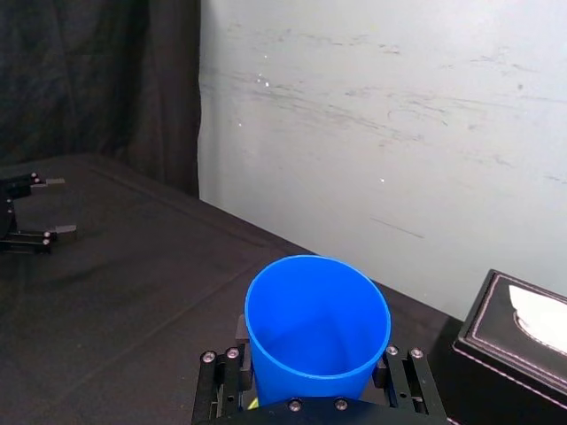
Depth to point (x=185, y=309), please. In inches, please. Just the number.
15.9
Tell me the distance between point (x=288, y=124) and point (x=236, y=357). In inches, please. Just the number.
27.7
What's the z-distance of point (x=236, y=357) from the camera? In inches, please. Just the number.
6.0
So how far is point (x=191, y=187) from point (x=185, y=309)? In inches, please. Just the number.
20.9
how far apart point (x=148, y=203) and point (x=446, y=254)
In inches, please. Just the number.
22.3
